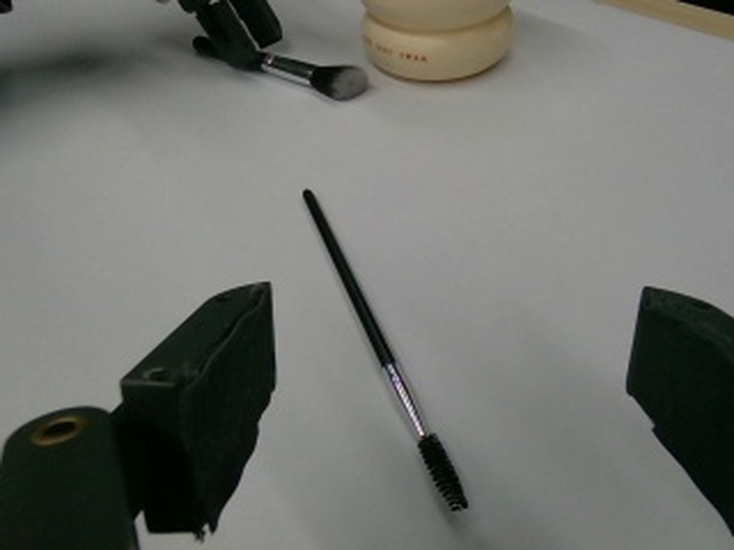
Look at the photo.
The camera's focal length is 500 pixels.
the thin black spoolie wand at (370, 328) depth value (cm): 19.8
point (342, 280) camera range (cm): 21.8
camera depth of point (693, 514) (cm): 14.2
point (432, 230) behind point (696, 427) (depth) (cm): 16.0
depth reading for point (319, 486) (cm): 16.4
